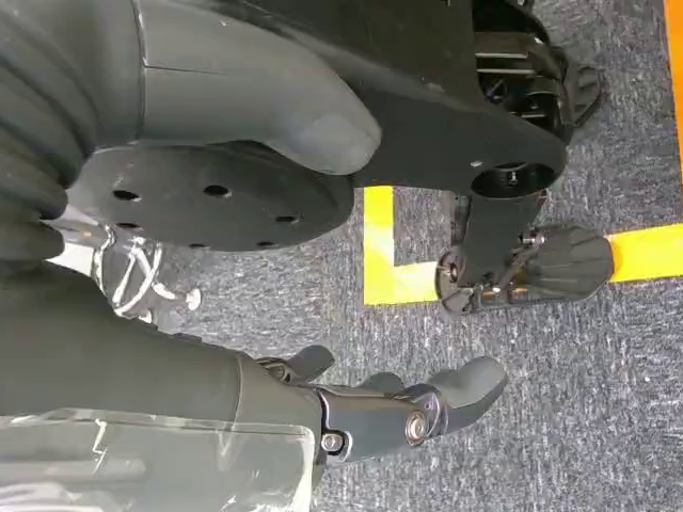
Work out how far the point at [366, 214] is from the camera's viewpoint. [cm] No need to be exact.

approx. 82 centimetres

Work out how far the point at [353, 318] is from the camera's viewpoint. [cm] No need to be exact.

approx. 80 centimetres

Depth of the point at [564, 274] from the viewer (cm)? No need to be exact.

approx. 57 centimetres

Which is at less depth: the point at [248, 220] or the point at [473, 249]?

the point at [248, 220]

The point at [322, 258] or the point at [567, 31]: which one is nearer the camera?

the point at [567, 31]

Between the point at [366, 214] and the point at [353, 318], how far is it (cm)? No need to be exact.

approx. 18 centimetres

